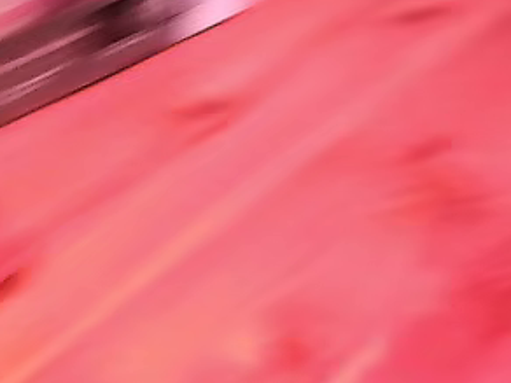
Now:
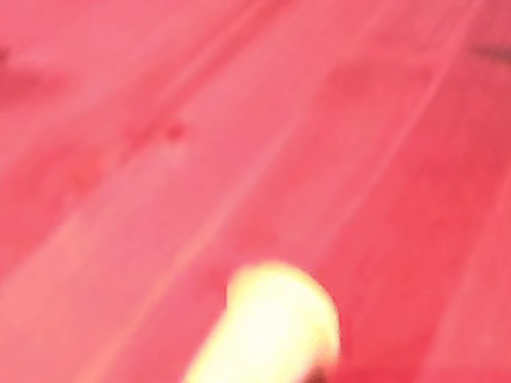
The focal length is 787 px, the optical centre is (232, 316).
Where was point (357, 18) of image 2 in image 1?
out of view
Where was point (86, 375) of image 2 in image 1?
out of view
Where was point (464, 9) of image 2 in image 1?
out of view
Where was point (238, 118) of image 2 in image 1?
out of view
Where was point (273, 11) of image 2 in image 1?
out of view
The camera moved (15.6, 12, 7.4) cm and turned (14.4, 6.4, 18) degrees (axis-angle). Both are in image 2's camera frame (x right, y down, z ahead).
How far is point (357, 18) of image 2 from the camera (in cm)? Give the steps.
In image 1: out of view, so can't triangulate
Depth ≈ 41.4 cm
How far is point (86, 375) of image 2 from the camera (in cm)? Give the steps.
In image 1: out of view, so can't triangulate
Depth ≈ 23.9 cm
